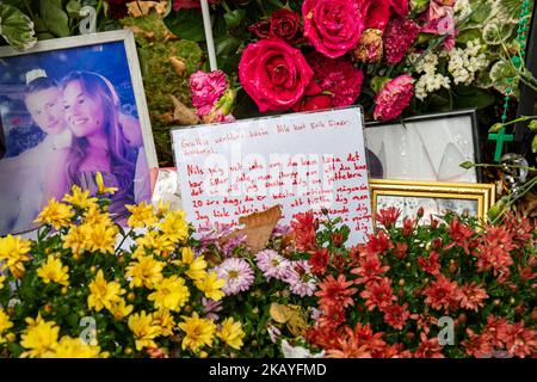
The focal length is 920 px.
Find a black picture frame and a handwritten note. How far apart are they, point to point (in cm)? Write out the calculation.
Black picture frame: at (425, 118), depth ≈ 104.7 cm
Handwritten note: at (275, 170), depth ≈ 102.2 cm
Offset in the image plane ≈ 18.0 cm
Depth offset = 104.7 - 102.2 = 2.5 cm
Distance = √(offset in the image plane² + depth offset²) = √(18.0² + 2.5²) = 18.2 cm
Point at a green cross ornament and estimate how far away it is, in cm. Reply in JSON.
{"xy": [500, 142], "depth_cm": 106.5}
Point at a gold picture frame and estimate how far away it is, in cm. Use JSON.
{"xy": [434, 195], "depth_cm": 101.9}
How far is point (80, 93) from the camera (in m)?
1.063
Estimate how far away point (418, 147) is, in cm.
105.1
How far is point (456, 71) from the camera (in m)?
1.056
